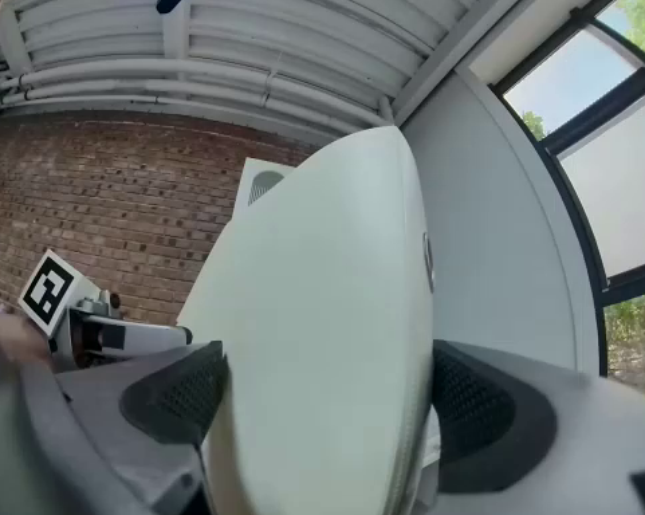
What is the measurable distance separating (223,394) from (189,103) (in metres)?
1.890

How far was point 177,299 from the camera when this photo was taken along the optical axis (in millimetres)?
941

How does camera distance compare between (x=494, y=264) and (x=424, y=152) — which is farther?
(x=424, y=152)

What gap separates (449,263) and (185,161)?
1.838 meters

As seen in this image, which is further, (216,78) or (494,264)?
(216,78)

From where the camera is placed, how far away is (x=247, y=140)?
140.1 centimetres

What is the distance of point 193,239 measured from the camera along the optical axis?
105.7cm

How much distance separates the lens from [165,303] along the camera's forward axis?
910 millimetres

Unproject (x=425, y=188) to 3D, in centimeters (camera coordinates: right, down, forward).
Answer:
(73.8, -49.0, 130.9)

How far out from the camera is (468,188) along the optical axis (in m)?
0.989

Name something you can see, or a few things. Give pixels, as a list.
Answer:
- brick wall [120,207]

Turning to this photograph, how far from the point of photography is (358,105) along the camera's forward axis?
1.524m

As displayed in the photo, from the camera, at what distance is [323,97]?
47.00 inches

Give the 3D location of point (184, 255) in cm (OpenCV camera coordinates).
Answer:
(-77.9, -0.7, 101.4)

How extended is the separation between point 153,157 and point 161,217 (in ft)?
1.683

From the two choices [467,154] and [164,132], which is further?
[164,132]

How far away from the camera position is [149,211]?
0.990m

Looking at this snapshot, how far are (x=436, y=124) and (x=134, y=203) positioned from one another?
212.9 cm
